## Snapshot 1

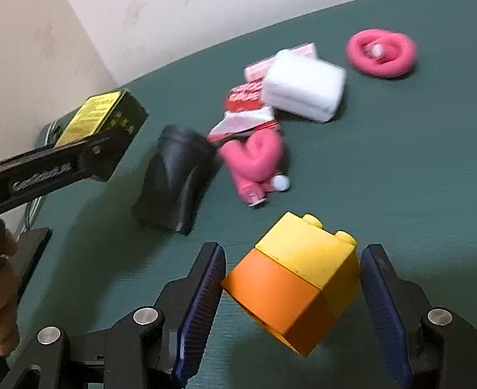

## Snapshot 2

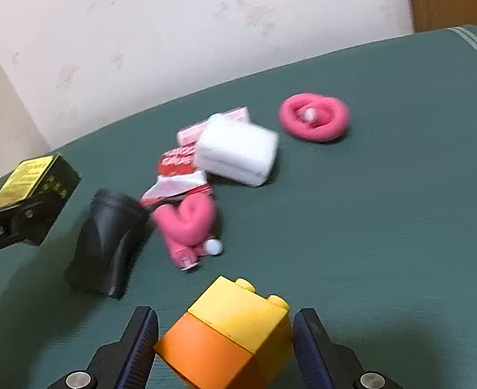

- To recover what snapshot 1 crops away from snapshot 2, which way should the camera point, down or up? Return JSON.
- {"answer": "up"}
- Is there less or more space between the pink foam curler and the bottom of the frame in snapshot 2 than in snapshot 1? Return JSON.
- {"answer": "less"}
